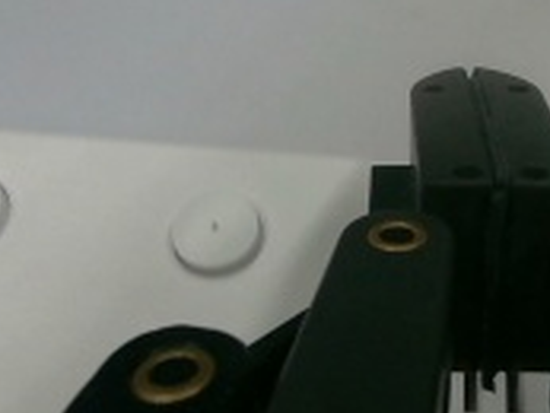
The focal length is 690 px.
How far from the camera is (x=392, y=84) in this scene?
6.63 inches

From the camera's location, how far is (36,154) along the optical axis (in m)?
0.13

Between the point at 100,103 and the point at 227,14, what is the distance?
0.04m

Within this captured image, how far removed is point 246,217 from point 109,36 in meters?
0.09

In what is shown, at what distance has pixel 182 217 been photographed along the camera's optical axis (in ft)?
0.40

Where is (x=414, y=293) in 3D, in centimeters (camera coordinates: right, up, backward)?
(1.3, -0.8, -6.5)

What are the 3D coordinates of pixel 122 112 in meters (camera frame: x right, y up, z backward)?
(-0.034, 0.022, -0.171)

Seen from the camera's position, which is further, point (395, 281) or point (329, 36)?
point (329, 36)

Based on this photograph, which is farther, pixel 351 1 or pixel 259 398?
pixel 351 1

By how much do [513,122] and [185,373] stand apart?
0.06m

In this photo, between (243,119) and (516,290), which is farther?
(243,119)

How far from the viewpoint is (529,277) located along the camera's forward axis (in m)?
0.08

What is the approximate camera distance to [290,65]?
0.571 ft

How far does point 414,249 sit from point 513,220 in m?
0.01

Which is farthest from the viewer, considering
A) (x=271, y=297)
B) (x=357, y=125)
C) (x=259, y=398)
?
(x=357, y=125)

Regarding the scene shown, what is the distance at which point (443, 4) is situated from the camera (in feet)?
0.59

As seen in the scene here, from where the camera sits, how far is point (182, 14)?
0.607ft

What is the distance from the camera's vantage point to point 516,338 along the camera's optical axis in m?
0.08

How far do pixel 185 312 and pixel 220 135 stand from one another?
62 mm

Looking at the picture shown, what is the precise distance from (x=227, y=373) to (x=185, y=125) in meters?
0.11

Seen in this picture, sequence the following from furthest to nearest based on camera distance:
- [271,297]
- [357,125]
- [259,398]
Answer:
1. [357,125]
2. [271,297]
3. [259,398]

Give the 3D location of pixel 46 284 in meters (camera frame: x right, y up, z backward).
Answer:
(-0.035, -0.012, -0.119)

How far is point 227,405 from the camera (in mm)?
60
